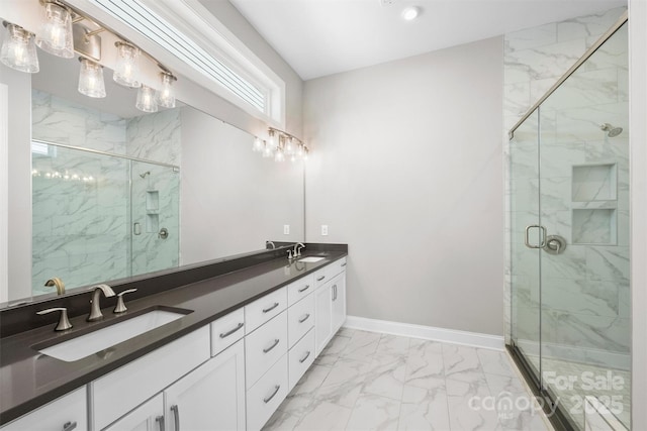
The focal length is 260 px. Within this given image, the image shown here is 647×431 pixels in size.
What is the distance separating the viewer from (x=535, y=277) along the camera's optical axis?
80.4 inches

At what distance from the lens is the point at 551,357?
1.79 m

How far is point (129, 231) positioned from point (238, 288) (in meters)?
0.63

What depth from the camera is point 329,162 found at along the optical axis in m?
3.00

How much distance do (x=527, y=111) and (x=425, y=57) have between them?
3.62 feet

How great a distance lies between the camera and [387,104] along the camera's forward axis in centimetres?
276

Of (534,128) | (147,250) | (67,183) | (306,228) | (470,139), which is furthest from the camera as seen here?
(306,228)

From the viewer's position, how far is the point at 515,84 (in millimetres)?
2342

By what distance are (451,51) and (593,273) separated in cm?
223

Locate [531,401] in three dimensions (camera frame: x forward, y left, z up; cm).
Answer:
(171, -139, -124)

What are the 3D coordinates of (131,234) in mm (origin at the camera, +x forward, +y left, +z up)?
(1323, 990, -99)

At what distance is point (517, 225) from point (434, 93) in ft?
4.90

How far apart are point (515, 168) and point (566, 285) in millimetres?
1067

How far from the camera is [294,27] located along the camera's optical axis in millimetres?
2289

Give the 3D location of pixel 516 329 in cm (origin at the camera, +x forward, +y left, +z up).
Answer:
(231, -174, -103)

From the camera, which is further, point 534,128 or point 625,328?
point 534,128

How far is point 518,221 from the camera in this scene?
2271mm

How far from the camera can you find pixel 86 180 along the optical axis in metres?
1.14

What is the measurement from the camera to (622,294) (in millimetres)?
1258

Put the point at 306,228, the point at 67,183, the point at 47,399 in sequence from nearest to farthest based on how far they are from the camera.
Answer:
the point at 47,399
the point at 67,183
the point at 306,228

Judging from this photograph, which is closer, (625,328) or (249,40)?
(625,328)

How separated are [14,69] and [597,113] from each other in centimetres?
278

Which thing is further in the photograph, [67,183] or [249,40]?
[249,40]
